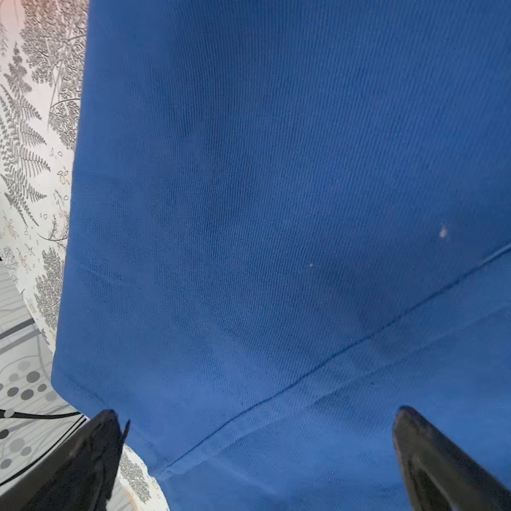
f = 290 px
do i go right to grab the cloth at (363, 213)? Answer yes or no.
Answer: Yes.
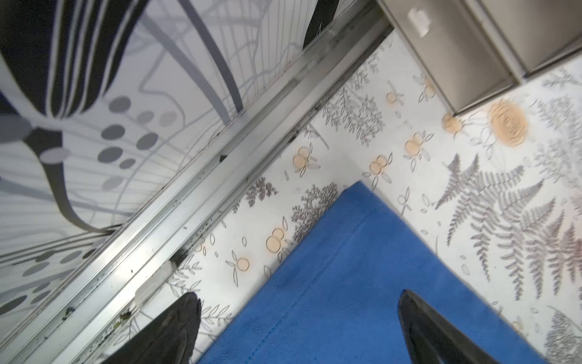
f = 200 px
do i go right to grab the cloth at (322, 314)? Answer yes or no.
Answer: Yes.
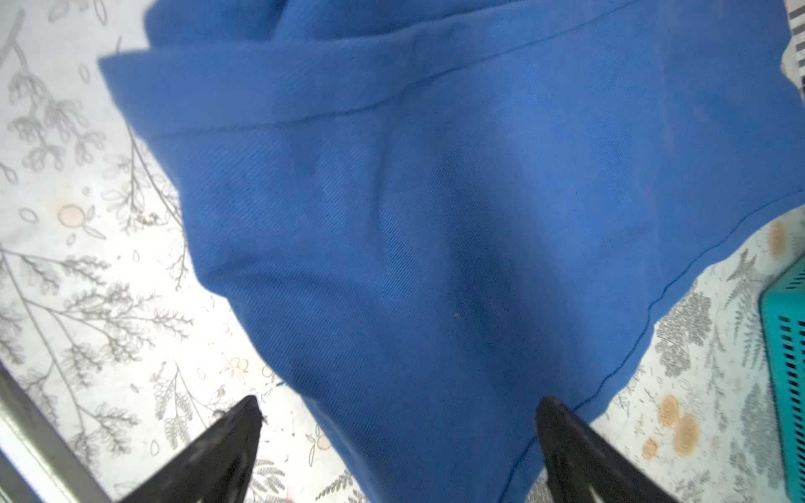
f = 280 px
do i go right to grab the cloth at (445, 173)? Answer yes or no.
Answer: Yes.
